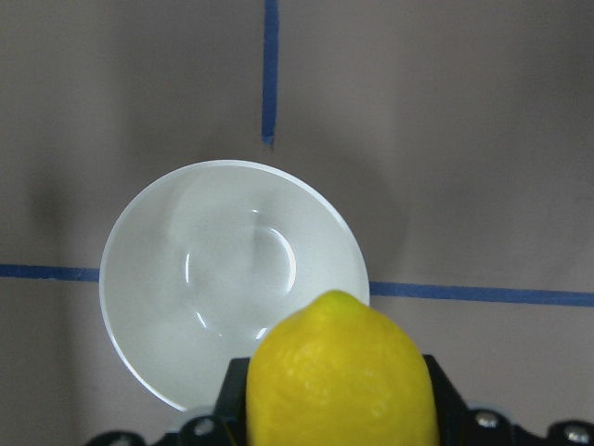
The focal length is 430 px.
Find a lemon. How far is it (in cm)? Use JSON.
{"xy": [339, 376], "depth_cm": 11.9}
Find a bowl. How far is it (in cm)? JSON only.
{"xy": [227, 245], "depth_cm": 30.2}
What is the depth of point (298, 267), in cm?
29.2
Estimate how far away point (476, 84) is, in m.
0.278
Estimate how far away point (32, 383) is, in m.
0.336
